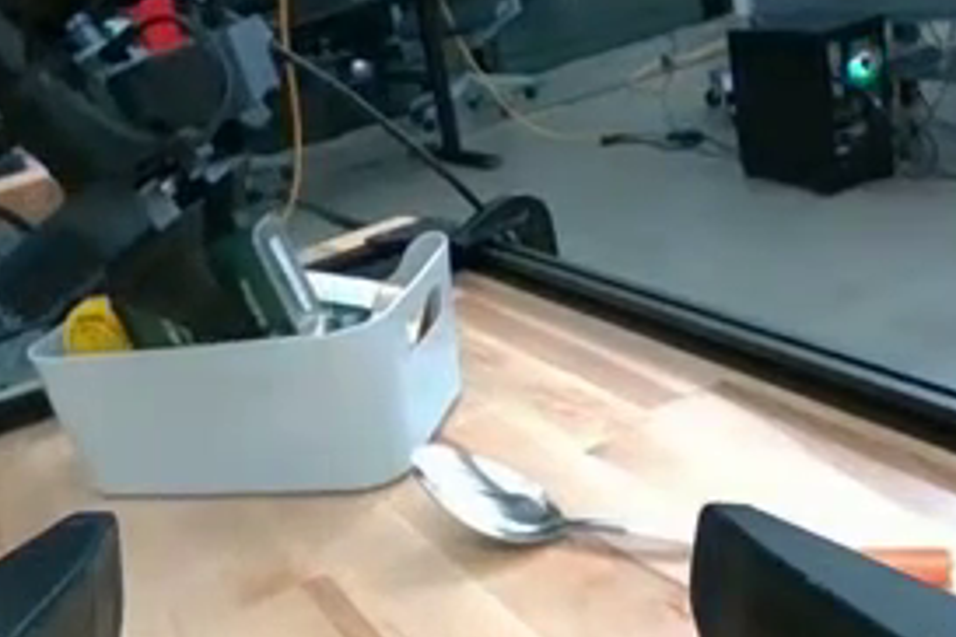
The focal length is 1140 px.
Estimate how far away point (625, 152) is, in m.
4.569
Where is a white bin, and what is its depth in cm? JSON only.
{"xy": [295, 414], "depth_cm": 51.2}
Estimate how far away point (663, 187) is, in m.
4.044
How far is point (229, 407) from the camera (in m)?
0.526
